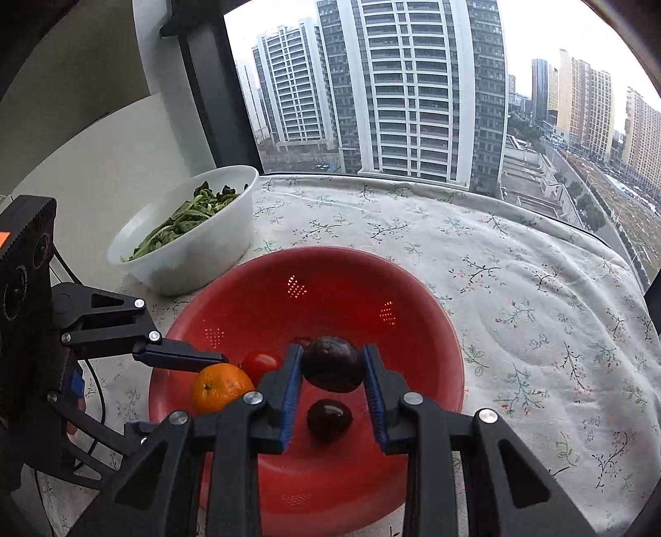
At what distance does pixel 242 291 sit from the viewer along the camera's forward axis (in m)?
0.192

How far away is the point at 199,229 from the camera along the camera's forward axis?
207 millimetres

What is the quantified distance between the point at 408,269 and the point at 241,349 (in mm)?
169

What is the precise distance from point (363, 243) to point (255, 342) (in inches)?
6.40

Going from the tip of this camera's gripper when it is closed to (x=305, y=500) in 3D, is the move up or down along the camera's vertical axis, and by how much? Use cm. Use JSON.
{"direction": "down", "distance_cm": 6.7}

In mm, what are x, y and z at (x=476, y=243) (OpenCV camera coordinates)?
(167, -50, 254)

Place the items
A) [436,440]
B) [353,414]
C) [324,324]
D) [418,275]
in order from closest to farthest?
[436,440]
[353,414]
[324,324]
[418,275]

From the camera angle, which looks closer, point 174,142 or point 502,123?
point 502,123

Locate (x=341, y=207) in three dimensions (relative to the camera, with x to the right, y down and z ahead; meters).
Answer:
(0.013, -0.114, 0.352)

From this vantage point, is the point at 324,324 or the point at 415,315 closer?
the point at 415,315

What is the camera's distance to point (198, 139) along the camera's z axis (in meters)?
0.483

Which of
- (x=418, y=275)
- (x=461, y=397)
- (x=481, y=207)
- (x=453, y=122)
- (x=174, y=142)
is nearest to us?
(x=461, y=397)

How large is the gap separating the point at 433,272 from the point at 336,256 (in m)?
0.110

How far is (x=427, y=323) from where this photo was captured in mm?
140

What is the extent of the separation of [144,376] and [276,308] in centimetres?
16.5

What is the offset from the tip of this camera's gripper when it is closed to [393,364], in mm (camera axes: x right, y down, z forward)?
(38, 13, 24)

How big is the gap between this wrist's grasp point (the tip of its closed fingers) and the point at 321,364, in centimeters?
2.6

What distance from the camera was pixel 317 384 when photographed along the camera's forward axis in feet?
0.359

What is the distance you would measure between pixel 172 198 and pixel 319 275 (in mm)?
336

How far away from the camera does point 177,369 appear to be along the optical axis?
0.121 metres

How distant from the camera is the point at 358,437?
5.12 inches

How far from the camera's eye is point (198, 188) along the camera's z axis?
0.333 meters

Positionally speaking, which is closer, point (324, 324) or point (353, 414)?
point (353, 414)

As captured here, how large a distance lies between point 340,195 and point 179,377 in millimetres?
334

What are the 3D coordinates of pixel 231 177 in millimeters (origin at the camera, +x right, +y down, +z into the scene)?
(-148, -162, 329)

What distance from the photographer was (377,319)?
0.564ft

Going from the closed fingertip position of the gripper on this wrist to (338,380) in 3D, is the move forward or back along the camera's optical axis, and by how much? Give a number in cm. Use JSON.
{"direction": "back", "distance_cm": 2.5}
